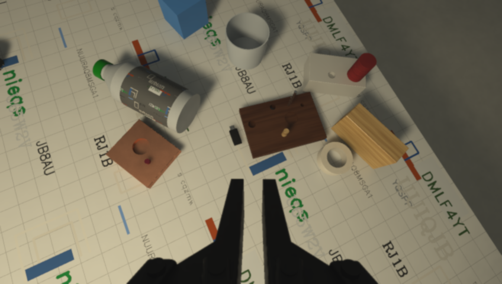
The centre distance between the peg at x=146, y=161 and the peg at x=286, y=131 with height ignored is 0.213 m.
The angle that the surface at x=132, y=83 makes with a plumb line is 80°.
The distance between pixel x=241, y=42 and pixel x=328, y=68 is 0.160 m.
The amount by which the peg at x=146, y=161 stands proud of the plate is 0.006 m.
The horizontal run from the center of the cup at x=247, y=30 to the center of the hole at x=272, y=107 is 0.116 m.
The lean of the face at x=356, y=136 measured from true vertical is 0°.
